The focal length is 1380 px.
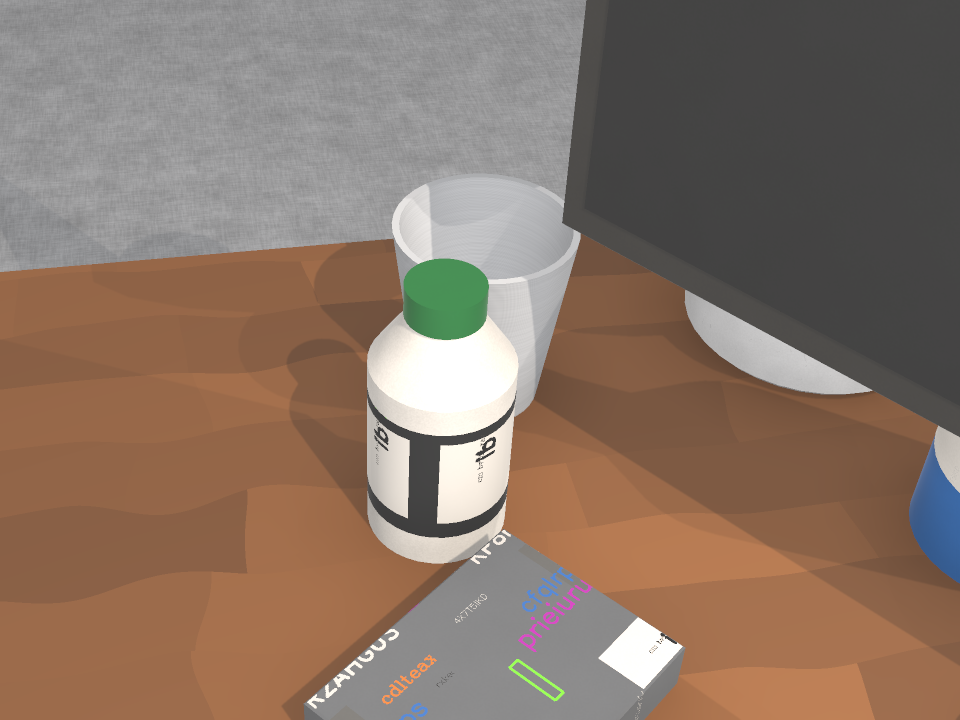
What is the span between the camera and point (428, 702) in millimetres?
465

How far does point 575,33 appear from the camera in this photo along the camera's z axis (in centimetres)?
245.4

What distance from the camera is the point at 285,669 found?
1.639ft

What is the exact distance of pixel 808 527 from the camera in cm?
56.5

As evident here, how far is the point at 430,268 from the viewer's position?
0.492m

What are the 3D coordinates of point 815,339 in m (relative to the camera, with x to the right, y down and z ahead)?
(0.106, -0.006, 0.437)

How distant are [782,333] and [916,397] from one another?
47mm

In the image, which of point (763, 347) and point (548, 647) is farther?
point (763, 347)

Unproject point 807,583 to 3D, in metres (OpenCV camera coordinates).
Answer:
(0.128, 0.088, 0.543)

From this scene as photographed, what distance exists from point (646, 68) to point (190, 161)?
1737 millimetres

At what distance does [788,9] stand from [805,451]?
0.851 ft

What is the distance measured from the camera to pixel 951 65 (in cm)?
36.1

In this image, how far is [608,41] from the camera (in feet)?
1.429

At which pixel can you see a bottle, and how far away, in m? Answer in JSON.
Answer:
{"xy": [440, 417], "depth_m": 0.490}

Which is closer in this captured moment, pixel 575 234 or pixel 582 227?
pixel 582 227

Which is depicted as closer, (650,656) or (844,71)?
(844,71)

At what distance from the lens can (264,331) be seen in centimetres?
64.1

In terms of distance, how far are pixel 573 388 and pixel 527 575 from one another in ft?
0.438
